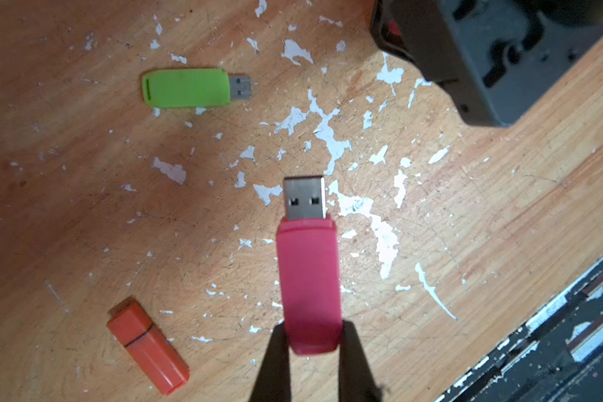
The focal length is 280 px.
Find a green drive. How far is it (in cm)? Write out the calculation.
Position in the image: (186, 87)
Edge pixels: (141, 89), (250, 87)
Span in pixels = sqrt((250 - 141)^2 + (89 - 87)^2) = 109 px
Actual span: about 5.6 cm
Depth = focal length * actual span / span in pixels = 280 * 5.6 / 109 = 14.4 cm
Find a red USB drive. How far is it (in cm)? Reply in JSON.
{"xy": [309, 283], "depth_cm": 8.3}
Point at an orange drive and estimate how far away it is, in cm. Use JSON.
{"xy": [148, 346], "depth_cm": 16.1}
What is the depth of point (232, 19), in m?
0.155
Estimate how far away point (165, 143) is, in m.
0.157
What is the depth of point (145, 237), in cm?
16.1
